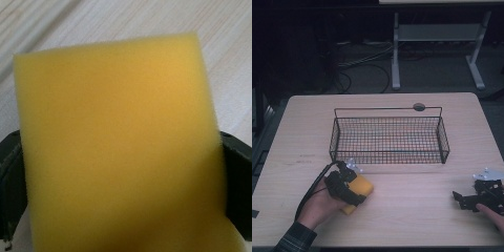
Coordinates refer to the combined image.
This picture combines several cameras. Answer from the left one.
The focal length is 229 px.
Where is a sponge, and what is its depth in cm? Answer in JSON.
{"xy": [116, 142], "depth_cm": 7.7}
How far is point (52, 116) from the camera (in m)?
0.078
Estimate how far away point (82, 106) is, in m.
0.078
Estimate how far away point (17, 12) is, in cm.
12.3
